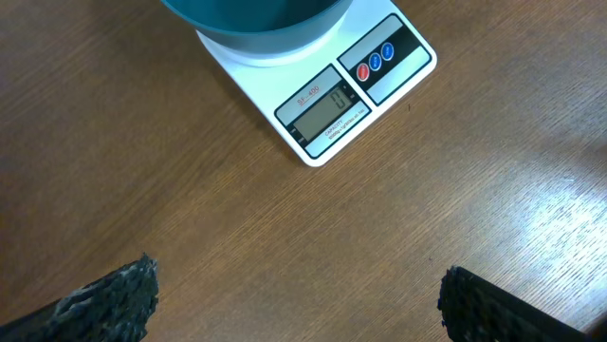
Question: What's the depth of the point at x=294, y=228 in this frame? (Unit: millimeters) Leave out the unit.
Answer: 278

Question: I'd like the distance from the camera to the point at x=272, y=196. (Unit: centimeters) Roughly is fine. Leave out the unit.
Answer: 28

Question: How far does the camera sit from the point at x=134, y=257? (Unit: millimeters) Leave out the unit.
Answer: 282

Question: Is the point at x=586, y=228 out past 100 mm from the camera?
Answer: Yes.

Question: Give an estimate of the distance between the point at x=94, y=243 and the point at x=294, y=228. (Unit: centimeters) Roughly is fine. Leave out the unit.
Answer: 19

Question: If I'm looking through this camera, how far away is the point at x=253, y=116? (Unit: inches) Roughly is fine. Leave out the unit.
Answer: 11

